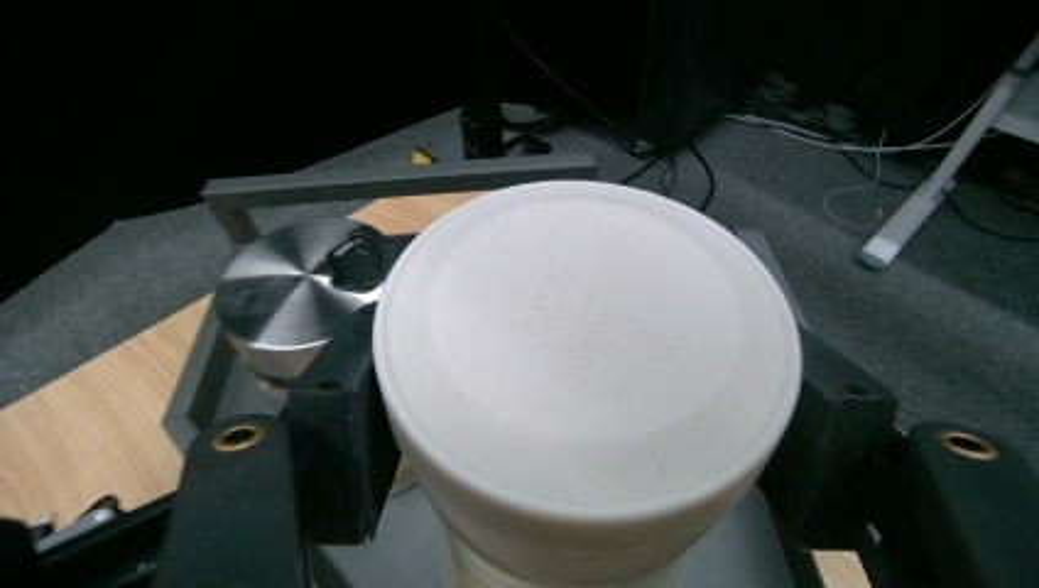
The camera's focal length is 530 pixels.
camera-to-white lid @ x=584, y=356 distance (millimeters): 67
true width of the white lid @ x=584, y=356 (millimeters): 54
